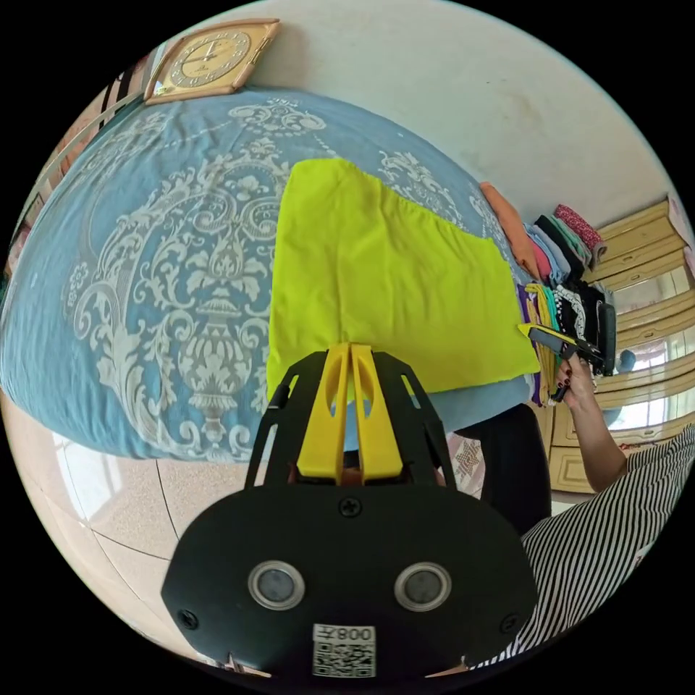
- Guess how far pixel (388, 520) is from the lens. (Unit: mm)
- 44 millimeters.
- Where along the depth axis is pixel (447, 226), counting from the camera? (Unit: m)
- 0.510 meters.
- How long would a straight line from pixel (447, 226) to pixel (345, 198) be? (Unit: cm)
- 37.0 centimeters.
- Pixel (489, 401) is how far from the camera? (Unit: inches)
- 18.2 inches.
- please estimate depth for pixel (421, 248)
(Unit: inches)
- 17.0 inches.
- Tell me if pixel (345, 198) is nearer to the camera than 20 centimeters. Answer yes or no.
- No.
